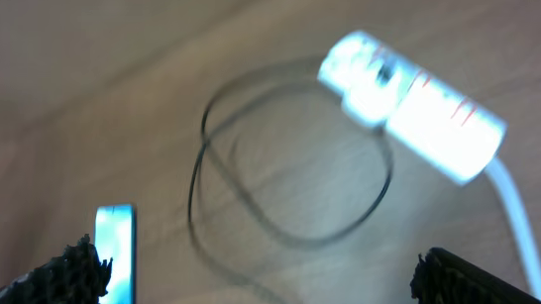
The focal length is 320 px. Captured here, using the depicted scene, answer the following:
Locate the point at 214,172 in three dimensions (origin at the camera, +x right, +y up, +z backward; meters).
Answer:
(-0.078, -0.029, -0.447)

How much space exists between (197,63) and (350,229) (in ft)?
1.066

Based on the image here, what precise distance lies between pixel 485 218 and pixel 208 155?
13.26 inches

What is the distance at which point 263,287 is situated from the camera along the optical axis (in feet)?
1.297

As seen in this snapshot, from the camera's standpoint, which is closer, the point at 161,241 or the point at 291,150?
the point at 291,150

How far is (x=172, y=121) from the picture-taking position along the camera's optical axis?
1.601ft

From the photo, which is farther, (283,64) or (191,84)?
(191,84)

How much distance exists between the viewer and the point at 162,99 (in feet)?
1.650

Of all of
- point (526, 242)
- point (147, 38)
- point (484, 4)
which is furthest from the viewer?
point (147, 38)

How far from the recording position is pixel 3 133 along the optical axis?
1.998 feet

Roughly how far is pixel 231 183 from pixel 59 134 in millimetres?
364

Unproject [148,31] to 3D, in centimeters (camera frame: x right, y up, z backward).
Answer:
(-18.4, 18.2, -47.6)

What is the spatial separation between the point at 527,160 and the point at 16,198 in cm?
77.8

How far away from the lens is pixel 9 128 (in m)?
0.601

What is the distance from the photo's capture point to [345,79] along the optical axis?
37.3 centimetres

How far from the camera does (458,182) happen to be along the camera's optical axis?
0.340 metres

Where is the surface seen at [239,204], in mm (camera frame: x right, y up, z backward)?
(-41, -69, -425)

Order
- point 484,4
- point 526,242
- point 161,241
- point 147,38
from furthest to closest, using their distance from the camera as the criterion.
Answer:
point 147,38 > point 161,241 > point 484,4 > point 526,242

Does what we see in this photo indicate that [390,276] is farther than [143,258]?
No

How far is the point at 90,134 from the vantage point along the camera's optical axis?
54.6 cm

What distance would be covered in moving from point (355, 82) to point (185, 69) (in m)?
0.275

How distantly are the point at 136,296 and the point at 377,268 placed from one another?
33.4 centimetres

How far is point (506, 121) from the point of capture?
333mm
